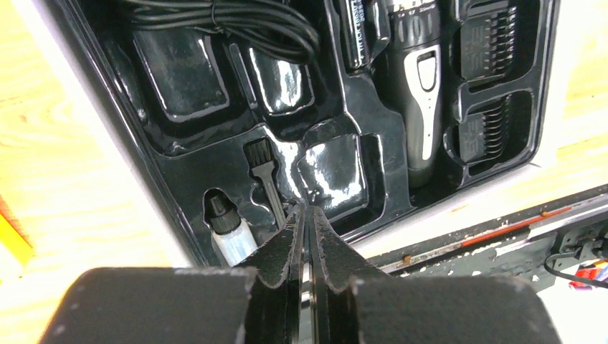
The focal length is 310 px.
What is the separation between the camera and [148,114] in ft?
0.543

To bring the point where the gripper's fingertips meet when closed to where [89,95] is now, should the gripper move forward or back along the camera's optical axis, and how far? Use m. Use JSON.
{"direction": "back", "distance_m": 0.026}

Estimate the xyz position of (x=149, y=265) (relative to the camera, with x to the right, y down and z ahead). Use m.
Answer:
(-0.117, 0.066, 0.224)

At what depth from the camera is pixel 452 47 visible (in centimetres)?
19.0

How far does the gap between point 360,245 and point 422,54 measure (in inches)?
4.89

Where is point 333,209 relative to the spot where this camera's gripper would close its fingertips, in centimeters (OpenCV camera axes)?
(1.7, 0.5, 5.7)

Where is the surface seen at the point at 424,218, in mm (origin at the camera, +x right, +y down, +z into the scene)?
(81, 31, 220)

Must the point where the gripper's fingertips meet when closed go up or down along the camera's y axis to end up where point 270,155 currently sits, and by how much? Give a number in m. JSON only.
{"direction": "up", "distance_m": 0.028}

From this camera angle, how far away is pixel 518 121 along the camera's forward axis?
0.227 m

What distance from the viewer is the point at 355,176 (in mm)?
207

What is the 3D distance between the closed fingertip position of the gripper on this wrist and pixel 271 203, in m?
0.037

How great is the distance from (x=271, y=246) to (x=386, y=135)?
121mm

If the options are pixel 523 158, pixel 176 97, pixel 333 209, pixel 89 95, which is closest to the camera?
pixel 89 95

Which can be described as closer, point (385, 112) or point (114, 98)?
point (114, 98)

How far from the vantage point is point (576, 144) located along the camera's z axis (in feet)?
1.107

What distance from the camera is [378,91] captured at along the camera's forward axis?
0.188m

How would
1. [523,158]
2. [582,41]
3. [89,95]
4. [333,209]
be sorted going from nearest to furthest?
[89,95] → [333,209] → [523,158] → [582,41]

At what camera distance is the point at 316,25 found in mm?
158

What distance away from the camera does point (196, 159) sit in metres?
0.154

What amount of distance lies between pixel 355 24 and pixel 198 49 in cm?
8.8

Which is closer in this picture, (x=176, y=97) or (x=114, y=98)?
(x=114, y=98)

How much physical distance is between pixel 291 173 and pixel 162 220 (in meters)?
0.071

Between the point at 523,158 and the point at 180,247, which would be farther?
the point at 523,158

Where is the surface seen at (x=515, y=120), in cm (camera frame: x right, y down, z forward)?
(15.2, -4.1, 22.7)

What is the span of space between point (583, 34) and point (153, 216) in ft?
1.243

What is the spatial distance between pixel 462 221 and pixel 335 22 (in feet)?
0.837

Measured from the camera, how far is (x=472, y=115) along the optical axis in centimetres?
21.2
